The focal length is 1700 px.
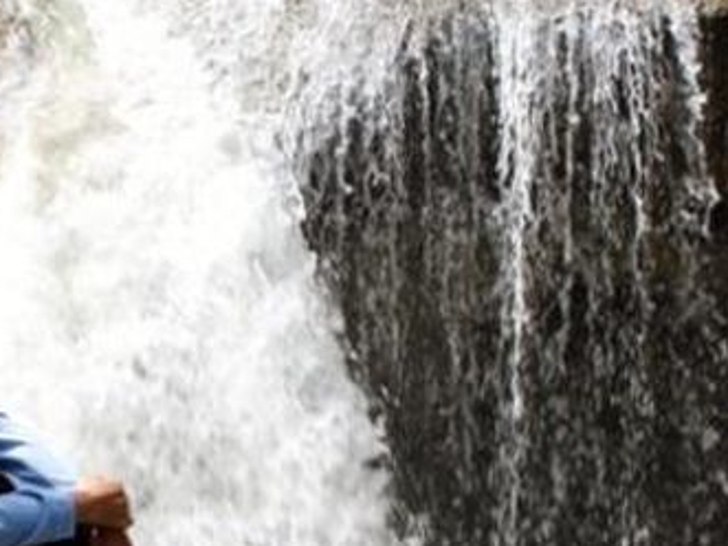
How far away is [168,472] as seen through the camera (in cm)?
619

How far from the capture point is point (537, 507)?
704 centimetres

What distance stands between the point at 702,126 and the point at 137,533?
9.04 ft

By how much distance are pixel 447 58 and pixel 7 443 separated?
3.35 metres

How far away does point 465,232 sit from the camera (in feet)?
22.2

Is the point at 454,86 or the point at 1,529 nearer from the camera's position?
the point at 1,529

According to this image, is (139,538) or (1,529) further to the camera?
(139,538)

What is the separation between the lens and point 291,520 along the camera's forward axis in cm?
630

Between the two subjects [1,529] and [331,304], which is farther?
[331,304]

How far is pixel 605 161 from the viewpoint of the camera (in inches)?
269

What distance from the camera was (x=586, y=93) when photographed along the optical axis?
680 centimetres

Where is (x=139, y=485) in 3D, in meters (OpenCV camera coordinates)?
(-0.81, 0.77, 6.16)

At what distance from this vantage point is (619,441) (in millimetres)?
7086

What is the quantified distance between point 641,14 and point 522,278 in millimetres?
1164

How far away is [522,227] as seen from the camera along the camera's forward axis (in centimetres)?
681

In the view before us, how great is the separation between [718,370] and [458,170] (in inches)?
55.8

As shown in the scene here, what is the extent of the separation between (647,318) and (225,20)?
2.10 metres

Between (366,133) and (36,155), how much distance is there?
4.22ft

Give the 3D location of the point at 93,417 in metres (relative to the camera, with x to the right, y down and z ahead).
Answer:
(-0.98, 0.52, 6.13)

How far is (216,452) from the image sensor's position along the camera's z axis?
20.5 feet

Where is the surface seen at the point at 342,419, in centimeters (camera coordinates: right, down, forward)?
(-9, 56, 657)
